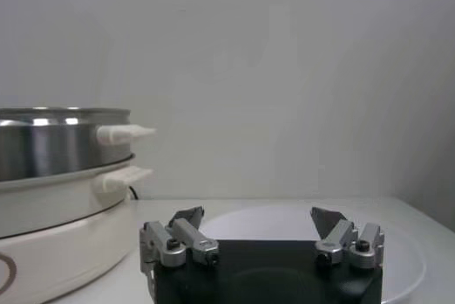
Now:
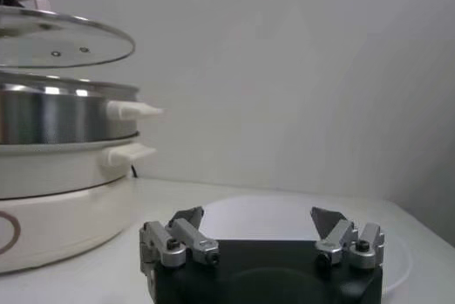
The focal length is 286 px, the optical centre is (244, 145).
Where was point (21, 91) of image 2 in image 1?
[8, 126]
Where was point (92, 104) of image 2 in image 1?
[83, 131]
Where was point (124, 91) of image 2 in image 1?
[114, 115]
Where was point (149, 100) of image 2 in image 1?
[140, 122]
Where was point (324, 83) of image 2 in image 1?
[316, 87]
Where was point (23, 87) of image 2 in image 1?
[10, 122]
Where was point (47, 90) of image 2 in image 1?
[35, 122]
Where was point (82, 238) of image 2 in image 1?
[83, 270]
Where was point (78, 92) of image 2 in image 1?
[67, 120]
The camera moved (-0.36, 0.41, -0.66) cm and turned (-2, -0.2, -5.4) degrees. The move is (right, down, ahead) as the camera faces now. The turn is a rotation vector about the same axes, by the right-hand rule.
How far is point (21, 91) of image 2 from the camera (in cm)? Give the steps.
Match in image 1: (8, 126)
Lens distortion: small
With the camera's turn undone = (8, 126) rotated by (2, 0.2, 5.4) degrees = (12, 94)
Shift in x = 12 − 21 = -9 px, too small to triangulate
Estimated depth ≈ 28.9 cm
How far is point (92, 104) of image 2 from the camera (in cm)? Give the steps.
Match in image 1: (83, 131)
Lens distortion: small
With the camera's turn undone = (83, 131) rotated by (2, 0.2, 5.4) degrees = (86, 106)
Shift in x = 86 − 92 = -6 px, too small to triangulate
Estimated depth ≈ 34.4 cm
